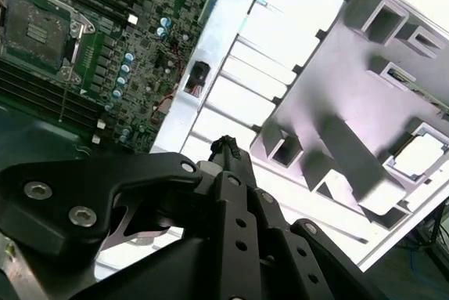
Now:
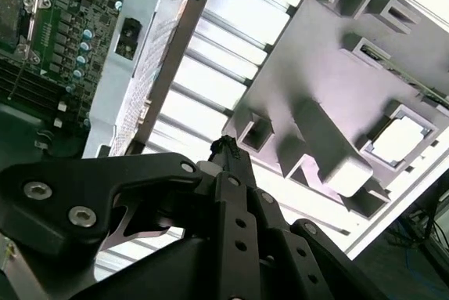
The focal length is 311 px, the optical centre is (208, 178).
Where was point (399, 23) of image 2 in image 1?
[425, 49]
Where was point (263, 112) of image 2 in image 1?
[290, 128]
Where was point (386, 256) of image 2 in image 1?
[390, 258]
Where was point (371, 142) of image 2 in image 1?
[393, 157]
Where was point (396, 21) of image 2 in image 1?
[422, 47]
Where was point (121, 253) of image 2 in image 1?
hidden
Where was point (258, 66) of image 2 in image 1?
[287, 86]
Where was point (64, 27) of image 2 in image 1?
[107, 50]
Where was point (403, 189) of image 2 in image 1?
[421, 200]
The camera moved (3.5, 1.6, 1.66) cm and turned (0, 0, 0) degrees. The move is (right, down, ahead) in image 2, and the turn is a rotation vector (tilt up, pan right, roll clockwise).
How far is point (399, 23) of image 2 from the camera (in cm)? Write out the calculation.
In image 1: (425, 49)
Lens distortion: small
With the camera's turn undone = (425, 49) rotated by (0, 0, 0) degrees = (425, 49)
Shift in x = 425 - 399 = 26 px
Pixels from centre = 425 - 208 = 217 px
Depth = (focal length * move right - pixels from centre * move ahead) / shift = (311 * 3.5 - 217 * 1.66) / 26 = (1088.5 - 360.22) / 26 = 728.28 / 26 = 28.0 cm
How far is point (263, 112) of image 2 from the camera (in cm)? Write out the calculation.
In image 1: (290, 128)
Lens distortion: small
With the camera's turn undone = (290, 128) rotated by (0, 0, 0) degrees = (290, 128)
Shift in x = 290 - 263 = 27 px
Pixels from centre = 290 - 208 = 82 px
Depth = (focal length * move right - pixels from centre * move ahead) / shift = (311 * 3.5 - 82 * 1.66) / 27 = (1088.5 - 136.12) / 27 = 952.38 / 27 = 35.3 cm
